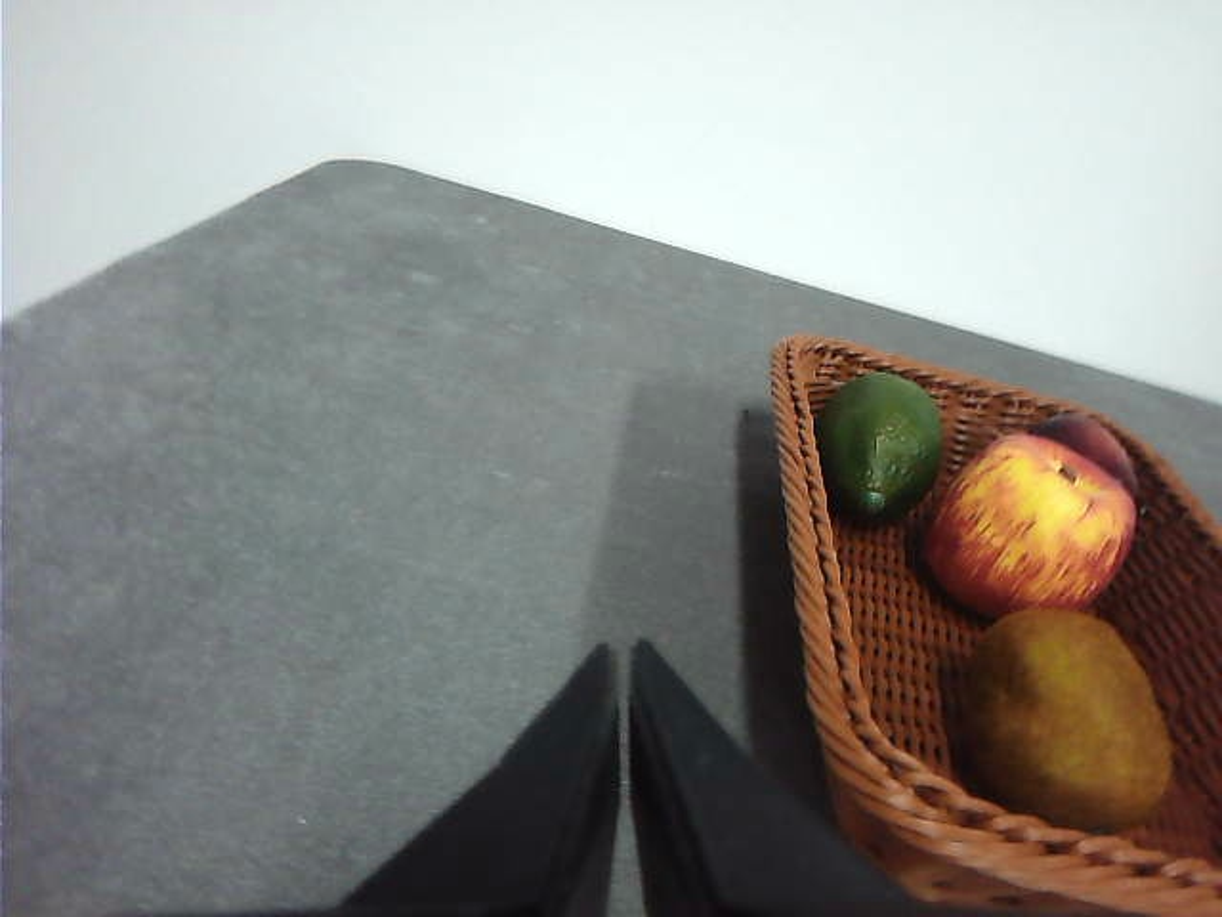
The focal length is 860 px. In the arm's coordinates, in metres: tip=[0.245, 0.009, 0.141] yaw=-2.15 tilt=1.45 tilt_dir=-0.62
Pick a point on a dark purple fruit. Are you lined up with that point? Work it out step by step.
Dark purple fruit: at (1093, 436)
Going straight down, the gripper lands: below the image
Gap right in the image ≈ 0.224 m
Gap up in the image ≈ 0.253 m
Image right, in the arm's axes = (cos(yaw), sin(yaw)) = (cos(-2.15), sin(-2.15)) = (-0.547, -0.837)
Image up, in the arm's axes = (-sin(yaw), cos(yaw)) = (0.837, -0.547)
Move = gap right × image right + gap up × image up = 0.224 × (-0.547, -0.837) + 0.253 × (0.837, -0.547) = (0.089, -0.326) m
Target = tip + move = (0.245, 0.009) + (0.089, -0.326) = (0.334, -0.317) m
Distance to move = √(0.089² + (-0.326)²) = 0.338 m
Lined up (within 0.02 m)? 0.338 ≥ 0.02, so no
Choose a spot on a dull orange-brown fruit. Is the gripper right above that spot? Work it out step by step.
Dull orange-brown fruit: at (1066, 719)
Going straight down, the gripper lands: below the image
Gap right in the image ≈ 0.149 m
Gap up in the image ≈ 0.092 m
Image right, in the arm's axes = (cos(yaw), sin(yaw)) = (cos(-2.15), sin(-2.15)) = (-0.547, -0.837)
Image up, in the arm's axes = (-sin(yaw), cos(yaw)) = (0.837, -0.547)
Move = gap right × image right + gap up × image up = 0.149 × (-0.547, -0.837) + 0.092 × (0.837, -0.547) = (-0.004, -0.175) m
Target = tip + move = (0.245, 0.009) + (-0.004, -0.175) = (0.241, -0.166) m
Distance to move = √((-0.004)² + (-0.175)²) = 0.175 m
Lined up (within 0.02 m)? 0.175 ≥ 0.02, so no
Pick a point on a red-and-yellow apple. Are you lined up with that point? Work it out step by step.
Red-and-yellow apple: at (1032, 522)
Going straight down, the gripper lands: below the image
Gap right in the image ≈ 0.166 m
Gap up in the image ≈ 0.177 m
Image right, in the arm's axes = (cos(yaw), sin(yaw)) = (cos(-2.15), sin(-2.15)) = (-0.547, -0.837)
Image up, in the arm's axes = (-sin(yaw), cos(yaw)) = (0.837, -0.547)
Move = gap right × image right + gap up × image up = 0.166 × (-0.547, -0.837) + 0.177 × (0.837, -0.547) = (0.057, -0.236) m
Target = tip + move = (0.245, 0.009) + (0.057, -0.236) = (0.302, -0.227) m
Distance to move = √(0.057² + (-0.236)²) = 0.243 m
Lined up (within 0.02 m)? 0.243 ≥ 0.02, so no
